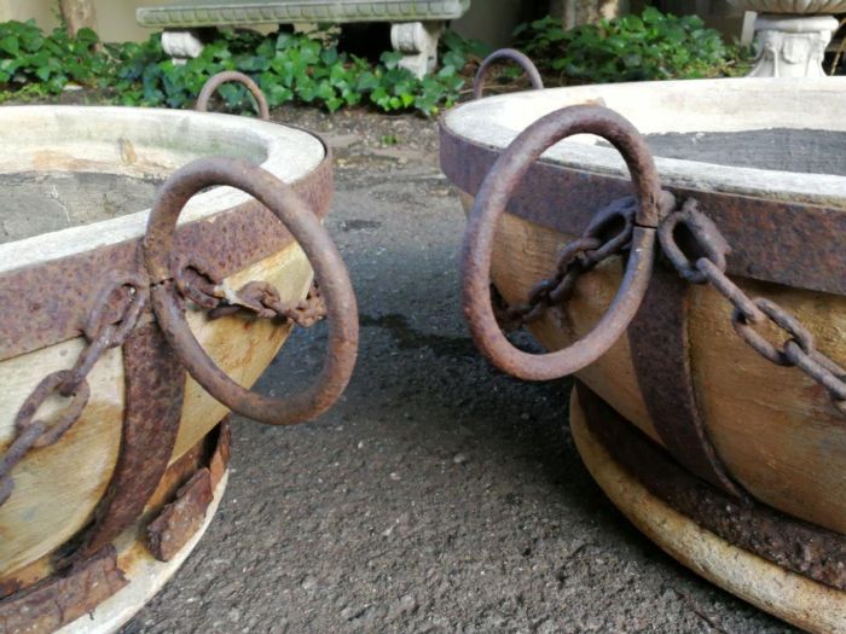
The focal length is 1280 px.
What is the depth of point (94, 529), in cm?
100.4
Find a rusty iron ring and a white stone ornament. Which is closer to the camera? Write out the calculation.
Rusty iron ring: pixel (496, 209), depth ≈ 85.8 cm
White stone ornament: pixel (792, 45), depth ≈ 267.4 cm
Compare the depths: 85.8 < 267.4
Answer: rusty iron ring
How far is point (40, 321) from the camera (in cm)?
85.6
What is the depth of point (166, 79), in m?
3.21
